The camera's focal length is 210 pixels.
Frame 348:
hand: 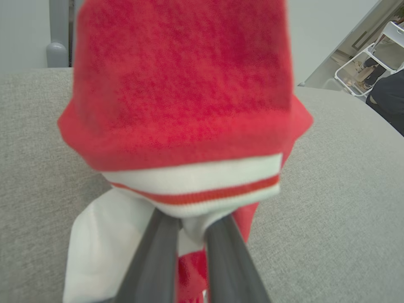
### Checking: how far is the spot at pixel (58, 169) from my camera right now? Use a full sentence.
Along the camera's viewing axis, the spot at pixel (58, 169) is 14.0 cm out.

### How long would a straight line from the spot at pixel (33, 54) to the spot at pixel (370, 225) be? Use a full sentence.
In the real scene, the spot at pixel (33, 54) and the spot at pixel (370, 225) are separated by 63.2 cm, point to point.

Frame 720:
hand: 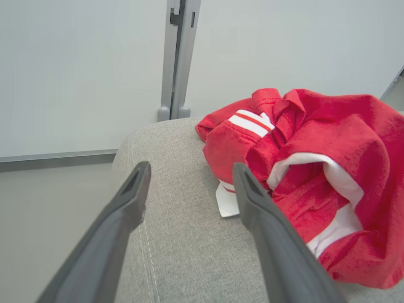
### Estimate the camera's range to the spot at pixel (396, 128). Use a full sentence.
The camera is separated from the spot at pixel (396, 128) by 17.1 cm.

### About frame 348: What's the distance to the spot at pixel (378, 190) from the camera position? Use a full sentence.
The camera is separated from the spot at pixel (378, 190) by 31.6 cm.

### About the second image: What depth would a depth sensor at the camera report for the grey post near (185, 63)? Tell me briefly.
The depth of the grey post near (185, 63) is 58.2 cm.

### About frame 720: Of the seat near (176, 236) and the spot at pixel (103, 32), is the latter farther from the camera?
yep

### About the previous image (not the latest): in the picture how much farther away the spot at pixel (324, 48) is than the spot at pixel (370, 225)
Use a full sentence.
Compared with the spot at pixel (370, 225), the spot at pixel (324, 48) is farther from the lens by 58.4 cm.

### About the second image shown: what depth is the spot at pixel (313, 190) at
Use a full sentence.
The distance from the camera to the spot at pixel (313, 190) is 19.4 cm.

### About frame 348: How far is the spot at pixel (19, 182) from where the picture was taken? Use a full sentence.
Along the camera's viewing axis, the spot at pixel (19, 182) is 12.7 cm out.

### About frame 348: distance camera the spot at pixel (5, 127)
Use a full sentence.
The range from the camera to the spot at pixel (5, 127) is 14.6 cm.

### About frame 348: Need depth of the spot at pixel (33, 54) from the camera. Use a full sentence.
Measured from the camera, the spot at pixel (33, 54) is 38.9 cm away.

